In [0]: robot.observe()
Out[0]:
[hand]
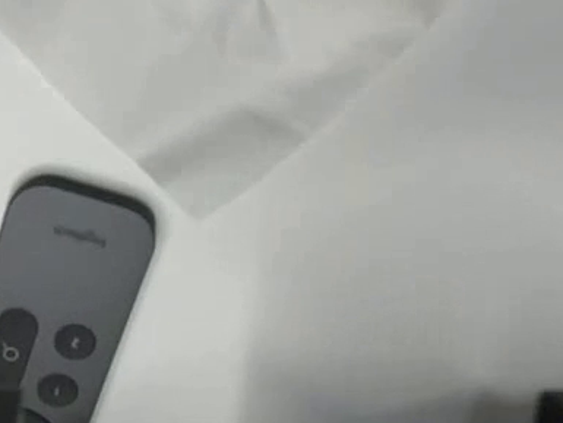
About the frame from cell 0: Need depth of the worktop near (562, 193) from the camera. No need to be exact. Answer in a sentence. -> The worktop near (562, 193) sits about 345 millimeters away.
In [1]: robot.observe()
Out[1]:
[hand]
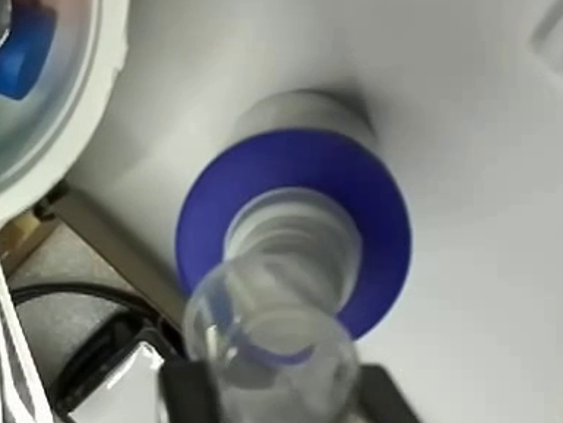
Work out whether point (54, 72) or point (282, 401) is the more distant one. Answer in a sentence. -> Point (54, 72), it's more distant.
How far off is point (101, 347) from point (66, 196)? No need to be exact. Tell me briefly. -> ~53 millimeters
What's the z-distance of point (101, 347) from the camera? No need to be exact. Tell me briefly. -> Depth: 365 millimeters.
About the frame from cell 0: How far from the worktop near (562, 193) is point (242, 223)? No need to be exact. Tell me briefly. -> About 95 millimeters.
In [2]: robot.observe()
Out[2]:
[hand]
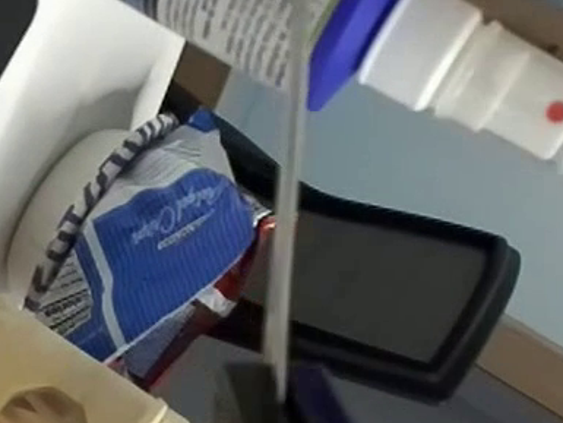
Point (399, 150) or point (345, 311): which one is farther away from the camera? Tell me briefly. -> Probably point (399, 150).
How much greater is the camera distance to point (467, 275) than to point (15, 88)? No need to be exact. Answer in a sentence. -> Point (467, 275) is 861 millimeters farther back.
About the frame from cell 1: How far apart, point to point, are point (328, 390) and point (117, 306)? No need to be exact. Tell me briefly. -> Looks like 213 millimeters.
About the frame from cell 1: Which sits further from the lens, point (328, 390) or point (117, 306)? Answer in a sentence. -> Point (117, 306) is more distant.
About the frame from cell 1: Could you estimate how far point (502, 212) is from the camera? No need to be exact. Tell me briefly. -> About 377 millimeters from the camera.
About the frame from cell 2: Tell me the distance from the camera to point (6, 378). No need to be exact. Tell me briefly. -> 414 millimeters.
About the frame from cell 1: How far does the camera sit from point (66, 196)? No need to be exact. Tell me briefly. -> About 361 millimeters.
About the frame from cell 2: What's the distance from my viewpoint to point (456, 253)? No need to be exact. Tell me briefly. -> Approximately 1359 millimeters.
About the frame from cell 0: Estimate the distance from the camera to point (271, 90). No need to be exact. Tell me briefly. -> Roughly 314 millimeters.
